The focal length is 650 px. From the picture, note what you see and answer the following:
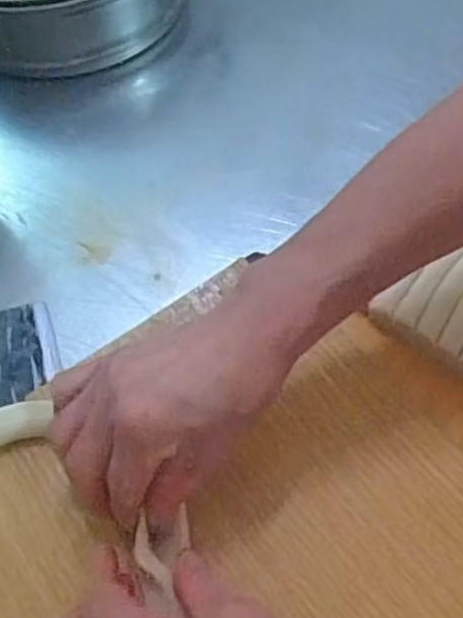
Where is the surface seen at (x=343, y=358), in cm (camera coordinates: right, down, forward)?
(6.9, 2.8, 41.2)

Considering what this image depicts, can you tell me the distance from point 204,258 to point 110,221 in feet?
0.267

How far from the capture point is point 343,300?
1.048ft

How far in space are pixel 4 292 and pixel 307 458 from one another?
236mm

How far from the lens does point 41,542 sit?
1.179ft

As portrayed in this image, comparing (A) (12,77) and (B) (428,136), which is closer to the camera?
(B) (428,136)

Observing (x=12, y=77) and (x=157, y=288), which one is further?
(x=12, y=77)

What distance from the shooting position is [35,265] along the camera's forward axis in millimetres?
470

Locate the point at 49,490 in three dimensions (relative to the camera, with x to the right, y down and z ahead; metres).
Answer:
(-0.101, 0.099, 0.372)

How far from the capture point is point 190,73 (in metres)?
0.594

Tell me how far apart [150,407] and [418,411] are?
0.596ft

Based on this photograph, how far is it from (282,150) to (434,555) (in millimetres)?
318

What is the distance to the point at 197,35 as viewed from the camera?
61.6 cm

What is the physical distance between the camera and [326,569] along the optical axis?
1.174 feet

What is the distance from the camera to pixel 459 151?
0.302 m

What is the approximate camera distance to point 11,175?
20.46 inches

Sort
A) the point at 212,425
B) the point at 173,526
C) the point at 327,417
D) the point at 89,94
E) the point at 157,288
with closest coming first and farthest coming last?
the point at 212,425 → the point at 173,526 → the point at 327,417 → the point at 157,288 → the point at 89,94

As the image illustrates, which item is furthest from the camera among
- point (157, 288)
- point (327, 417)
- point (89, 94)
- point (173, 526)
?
point (89, 94)

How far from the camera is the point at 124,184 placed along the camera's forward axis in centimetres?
50.8

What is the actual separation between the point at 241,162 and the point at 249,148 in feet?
0.075

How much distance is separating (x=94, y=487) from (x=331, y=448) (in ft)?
0.456

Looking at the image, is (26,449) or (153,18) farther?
(153,18)

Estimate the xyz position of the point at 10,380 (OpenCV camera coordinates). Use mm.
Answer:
(-141, 44, 420)
